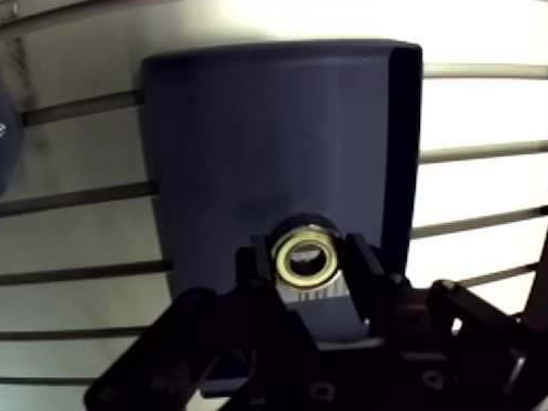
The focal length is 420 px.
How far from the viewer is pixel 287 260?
0.179 metres

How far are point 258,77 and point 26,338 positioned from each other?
24.2 cm

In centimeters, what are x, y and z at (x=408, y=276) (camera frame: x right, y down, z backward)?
(9.0, 4.6, -26.6)

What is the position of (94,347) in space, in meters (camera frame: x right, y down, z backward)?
(-0.124, 0.100, -0.263)

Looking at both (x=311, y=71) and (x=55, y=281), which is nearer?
(x=311, y=71)

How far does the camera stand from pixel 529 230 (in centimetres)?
26.7

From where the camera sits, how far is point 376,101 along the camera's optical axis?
0.679 feet

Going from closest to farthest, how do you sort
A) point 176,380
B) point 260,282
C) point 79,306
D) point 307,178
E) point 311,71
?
point 176,380, point 260,282, point 311,71, point 307,178, point 79,306

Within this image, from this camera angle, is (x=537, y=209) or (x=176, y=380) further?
(x=537, y=209)

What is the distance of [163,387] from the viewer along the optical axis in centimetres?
9.1

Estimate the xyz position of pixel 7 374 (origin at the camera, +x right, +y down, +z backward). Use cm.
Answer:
(-21.1, 13.7, -26.6)

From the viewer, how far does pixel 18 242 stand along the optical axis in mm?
221

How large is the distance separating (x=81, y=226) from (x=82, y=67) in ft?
0.299

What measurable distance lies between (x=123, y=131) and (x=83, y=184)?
3.8 cm

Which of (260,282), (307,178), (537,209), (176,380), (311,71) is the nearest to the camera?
(176,380)

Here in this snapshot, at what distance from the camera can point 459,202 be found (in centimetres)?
24.8

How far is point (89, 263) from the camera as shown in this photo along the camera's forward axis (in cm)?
23.2

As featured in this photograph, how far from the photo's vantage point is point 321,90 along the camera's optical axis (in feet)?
0.662

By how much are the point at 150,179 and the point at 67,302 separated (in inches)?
4.18

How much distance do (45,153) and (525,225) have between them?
31.5cm

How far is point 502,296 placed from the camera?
291 mm

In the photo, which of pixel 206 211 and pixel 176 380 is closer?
pixel 176 380

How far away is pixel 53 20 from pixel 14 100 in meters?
0.047
